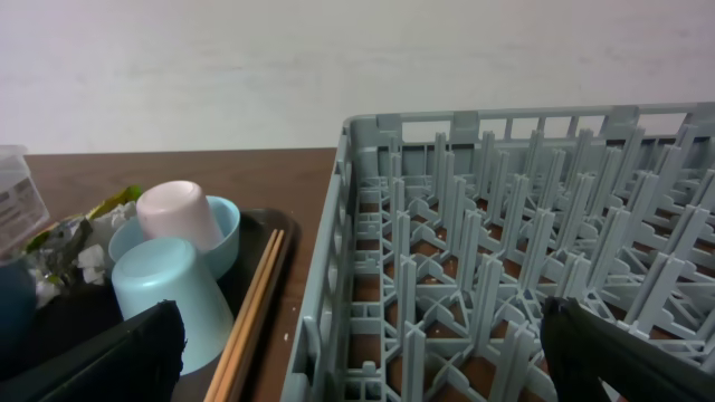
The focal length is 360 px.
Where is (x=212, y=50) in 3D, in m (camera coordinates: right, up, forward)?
(-0.214, 0.225, 0.545)

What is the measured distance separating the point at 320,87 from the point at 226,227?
28.4 centimetres

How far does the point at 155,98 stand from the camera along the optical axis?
1.945 feet

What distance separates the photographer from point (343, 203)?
30.9 cm

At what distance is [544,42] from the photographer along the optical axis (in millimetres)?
499

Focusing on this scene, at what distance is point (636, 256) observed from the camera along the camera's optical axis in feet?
1.106

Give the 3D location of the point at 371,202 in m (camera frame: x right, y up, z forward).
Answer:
(0.022, -0.004, 0.454)

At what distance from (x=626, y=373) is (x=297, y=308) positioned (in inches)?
10.94

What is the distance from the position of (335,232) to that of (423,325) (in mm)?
110

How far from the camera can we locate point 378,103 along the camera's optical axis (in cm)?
56.2

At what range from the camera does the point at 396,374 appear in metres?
0.261

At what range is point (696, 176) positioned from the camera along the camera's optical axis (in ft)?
1.362

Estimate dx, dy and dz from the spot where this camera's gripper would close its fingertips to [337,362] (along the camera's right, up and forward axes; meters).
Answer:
(-0.003, 0.005, -0.028)

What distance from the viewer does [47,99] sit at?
2.005ft

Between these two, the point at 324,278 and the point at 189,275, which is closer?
the point at 324,278

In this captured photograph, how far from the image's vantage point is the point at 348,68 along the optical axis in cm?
54.1

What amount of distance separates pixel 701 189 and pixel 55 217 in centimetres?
74.1

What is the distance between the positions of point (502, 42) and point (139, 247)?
1.657ft

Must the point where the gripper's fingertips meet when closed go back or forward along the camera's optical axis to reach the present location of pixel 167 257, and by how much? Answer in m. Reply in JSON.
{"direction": "forward", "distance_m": 0.156}

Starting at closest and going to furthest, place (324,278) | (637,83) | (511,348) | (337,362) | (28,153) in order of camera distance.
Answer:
1. (337,362)
2. (324,278)
3. (511,348)
4. (637,83)
5. (28,153)

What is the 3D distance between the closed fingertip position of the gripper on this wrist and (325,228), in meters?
0.139

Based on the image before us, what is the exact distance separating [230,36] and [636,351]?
1.927 feet

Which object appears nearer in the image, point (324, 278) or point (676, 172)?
point (324, 278)

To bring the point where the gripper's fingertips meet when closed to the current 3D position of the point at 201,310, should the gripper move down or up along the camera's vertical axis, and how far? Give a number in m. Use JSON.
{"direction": "down", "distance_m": 0.045}

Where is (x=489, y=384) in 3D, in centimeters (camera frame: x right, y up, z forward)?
(9.4, -12.8, 24.8)

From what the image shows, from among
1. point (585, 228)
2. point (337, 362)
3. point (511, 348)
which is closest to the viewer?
point (337, 362)

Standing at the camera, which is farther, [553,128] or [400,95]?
[400,95]
